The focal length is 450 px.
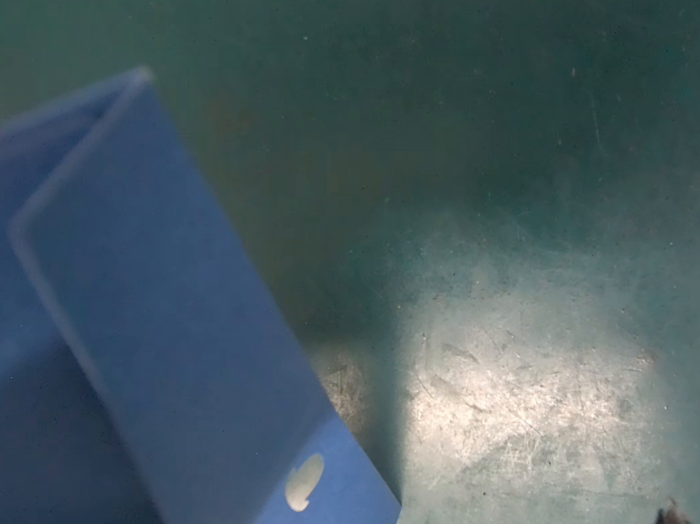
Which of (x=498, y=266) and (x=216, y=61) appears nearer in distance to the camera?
(x=498, y=266)

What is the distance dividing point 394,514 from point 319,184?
0.149 metres

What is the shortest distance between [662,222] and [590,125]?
1.86 inches

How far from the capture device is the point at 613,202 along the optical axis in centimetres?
17.2

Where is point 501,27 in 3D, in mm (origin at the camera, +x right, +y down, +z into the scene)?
(62, -87, 178)

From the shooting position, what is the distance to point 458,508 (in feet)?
0.682

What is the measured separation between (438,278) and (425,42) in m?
0.091

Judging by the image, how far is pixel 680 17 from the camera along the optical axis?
158mm

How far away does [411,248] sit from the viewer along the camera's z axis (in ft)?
0.653

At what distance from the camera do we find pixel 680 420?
174 millimetres

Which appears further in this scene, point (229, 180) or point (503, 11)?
point (229, 180)

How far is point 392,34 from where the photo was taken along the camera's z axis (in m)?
0.191

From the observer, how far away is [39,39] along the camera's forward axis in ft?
0.775

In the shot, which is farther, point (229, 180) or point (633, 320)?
point (229, 180)

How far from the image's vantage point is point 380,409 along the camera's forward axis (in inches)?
8.38

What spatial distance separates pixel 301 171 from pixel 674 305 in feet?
0.557

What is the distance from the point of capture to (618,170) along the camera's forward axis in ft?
0.559

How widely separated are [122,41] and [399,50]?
0.125 metres

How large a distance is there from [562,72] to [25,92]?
24.2cm

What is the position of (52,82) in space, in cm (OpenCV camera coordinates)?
(-13.3, -7.6, 23.8)

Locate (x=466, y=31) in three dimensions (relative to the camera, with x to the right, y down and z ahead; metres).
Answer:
(0.048, -0.086, 0.182)
